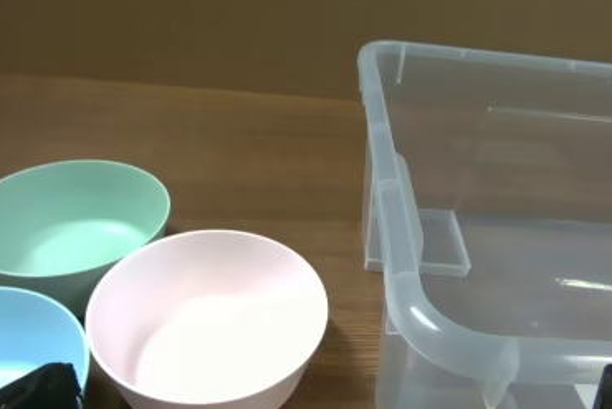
the green bowl at pixel (x=65, y=216) left-right offset (centimeters; count right as positive):
-19
the pink bowl at pixel (x=209, y=307) distance from fingertips (centimeters):
24
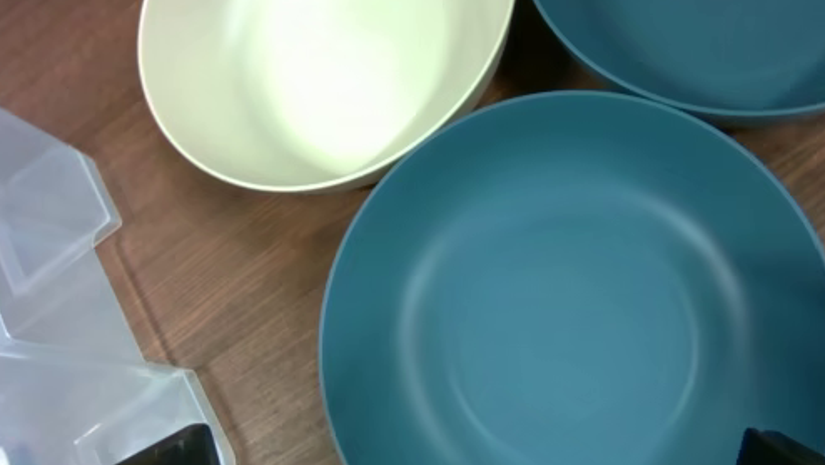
the blue plate at pixel (x=583, y=320) left-right offset (centimeters; count right as positive):
4
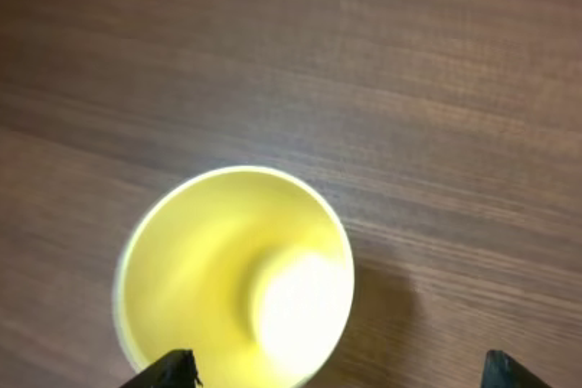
the yellow cup at pixel (x=232, y=290) left-right offset (centimeters; count right as positive):
-5
